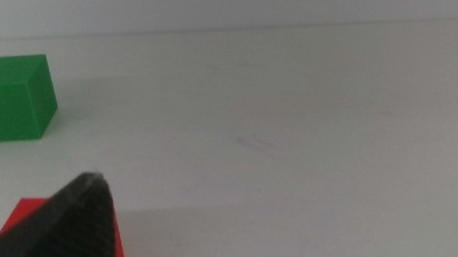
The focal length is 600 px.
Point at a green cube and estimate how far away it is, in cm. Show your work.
Position in the image: (5, 88)
Endpoints: (5, 57), (10, 140)
Span in pixels = √((10 − 5)² + (140 − 57)²) = 83 px
True span ≈ 6.7 cm
Distance = focal length × true span / span in pixels = 600 × 6.7 / 83 = 48.4 cm
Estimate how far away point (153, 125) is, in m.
0.475
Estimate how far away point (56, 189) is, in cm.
40.8
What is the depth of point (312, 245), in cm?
35.7
